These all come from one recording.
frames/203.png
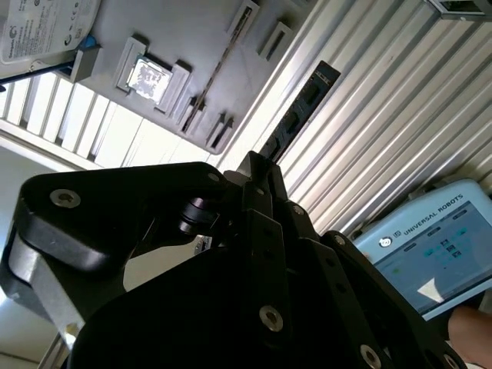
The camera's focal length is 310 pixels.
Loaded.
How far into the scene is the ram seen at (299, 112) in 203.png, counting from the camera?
0.142 meters
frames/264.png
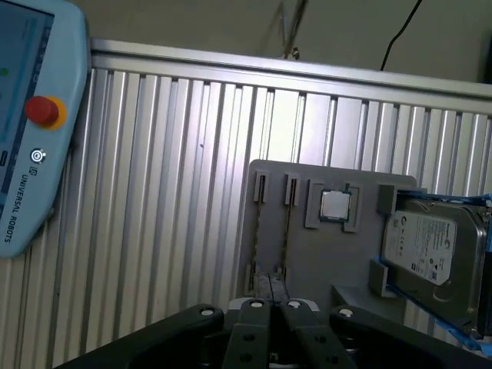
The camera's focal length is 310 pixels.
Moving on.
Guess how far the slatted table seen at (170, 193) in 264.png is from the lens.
0.375 meters
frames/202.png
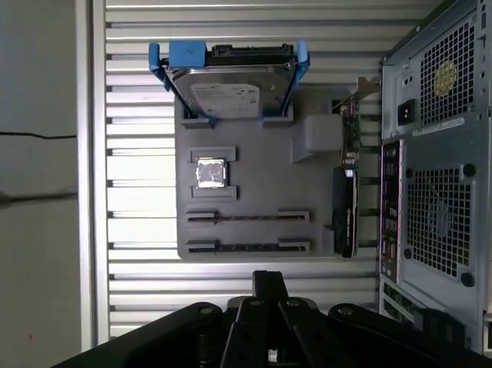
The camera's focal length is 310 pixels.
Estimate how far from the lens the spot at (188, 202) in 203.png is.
0.100 meters
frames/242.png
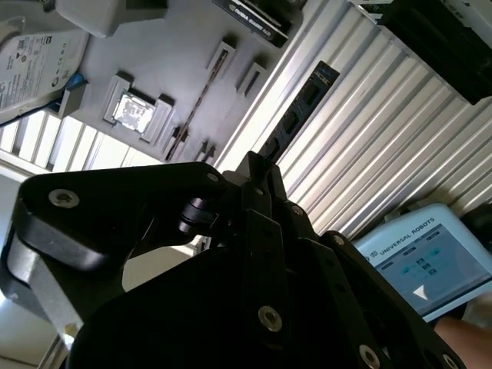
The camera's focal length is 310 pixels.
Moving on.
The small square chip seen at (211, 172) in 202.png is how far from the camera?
0.359 meters
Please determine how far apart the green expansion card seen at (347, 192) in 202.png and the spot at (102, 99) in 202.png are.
0.313 meters
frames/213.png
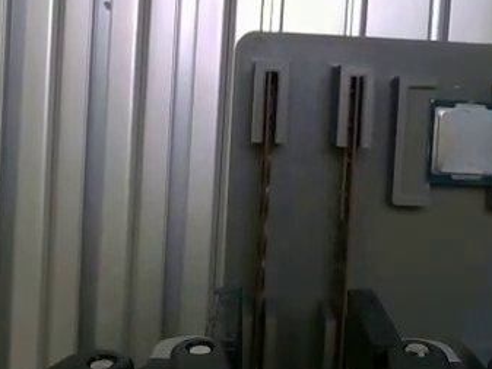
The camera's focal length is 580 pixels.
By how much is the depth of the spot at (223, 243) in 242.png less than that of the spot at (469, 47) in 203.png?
0.204 meters
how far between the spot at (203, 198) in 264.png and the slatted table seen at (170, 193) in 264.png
0.041 meters
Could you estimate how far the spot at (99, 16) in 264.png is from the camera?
1.130 meters
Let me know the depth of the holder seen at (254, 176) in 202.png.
0.370 meters
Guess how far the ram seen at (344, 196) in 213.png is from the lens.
0.262 meters
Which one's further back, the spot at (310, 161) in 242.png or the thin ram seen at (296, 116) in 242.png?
the spot at (310, 161) in 242.png
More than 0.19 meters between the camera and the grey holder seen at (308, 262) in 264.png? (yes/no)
yes
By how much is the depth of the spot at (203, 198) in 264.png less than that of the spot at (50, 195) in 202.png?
0.800 meters
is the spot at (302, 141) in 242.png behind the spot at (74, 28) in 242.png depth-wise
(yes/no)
yes
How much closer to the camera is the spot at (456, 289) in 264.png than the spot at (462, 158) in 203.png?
0.129 meters
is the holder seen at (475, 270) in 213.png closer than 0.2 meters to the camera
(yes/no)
no
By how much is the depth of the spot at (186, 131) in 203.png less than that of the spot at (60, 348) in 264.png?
0.057 meters
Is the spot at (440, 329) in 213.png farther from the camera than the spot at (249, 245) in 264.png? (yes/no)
no
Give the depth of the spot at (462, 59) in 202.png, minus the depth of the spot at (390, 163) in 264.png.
-0.126 meters
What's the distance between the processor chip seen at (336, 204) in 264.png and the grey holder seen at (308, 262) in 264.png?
0.079 meters
